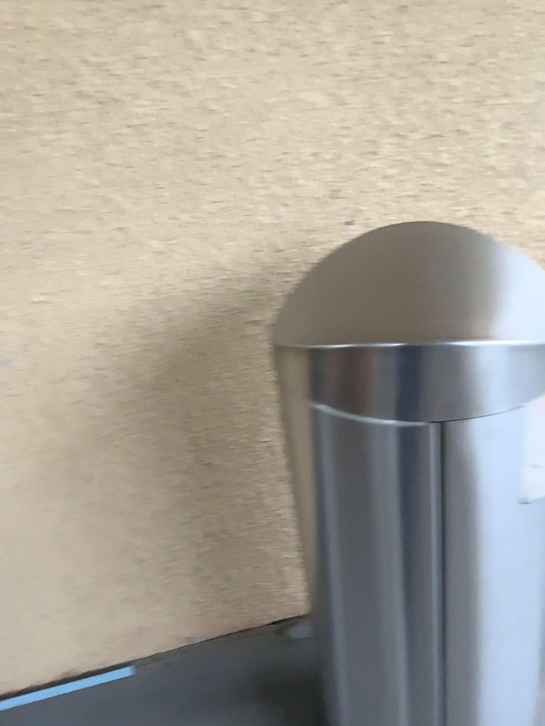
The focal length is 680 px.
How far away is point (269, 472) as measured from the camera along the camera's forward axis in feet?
4.97

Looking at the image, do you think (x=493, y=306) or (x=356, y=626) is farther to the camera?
(x=356, y=626)

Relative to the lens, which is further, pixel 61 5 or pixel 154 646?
pixel 154 646

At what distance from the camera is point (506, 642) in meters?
0.98

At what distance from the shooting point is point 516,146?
1.26 meters

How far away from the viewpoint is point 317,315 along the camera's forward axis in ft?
2.76

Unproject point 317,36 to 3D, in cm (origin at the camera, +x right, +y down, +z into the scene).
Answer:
(7, -53, 111)

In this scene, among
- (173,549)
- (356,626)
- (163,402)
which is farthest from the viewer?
(173,549)

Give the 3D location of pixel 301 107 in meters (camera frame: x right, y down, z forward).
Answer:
(0.05, -0.44, 1.15)

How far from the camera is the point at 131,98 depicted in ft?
3.58

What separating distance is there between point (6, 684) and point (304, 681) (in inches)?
28.2

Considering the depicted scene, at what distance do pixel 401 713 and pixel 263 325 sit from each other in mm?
704

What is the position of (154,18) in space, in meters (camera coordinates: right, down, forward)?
(-0.18, -0.53, 1.04)

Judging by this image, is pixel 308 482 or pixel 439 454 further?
pixel 308 482

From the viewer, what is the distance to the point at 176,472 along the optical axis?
1.46m

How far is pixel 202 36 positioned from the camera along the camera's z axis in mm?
1071

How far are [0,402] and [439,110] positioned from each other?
0.97 m

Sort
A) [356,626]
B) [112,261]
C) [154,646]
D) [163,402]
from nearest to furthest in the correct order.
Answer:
[356,626], [112,261], [163,402], [154,646]

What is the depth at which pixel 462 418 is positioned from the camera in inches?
30.4

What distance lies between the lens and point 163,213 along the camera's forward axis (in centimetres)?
119

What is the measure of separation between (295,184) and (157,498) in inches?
28.7

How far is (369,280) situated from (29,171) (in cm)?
61

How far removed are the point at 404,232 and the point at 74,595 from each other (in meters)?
1.12
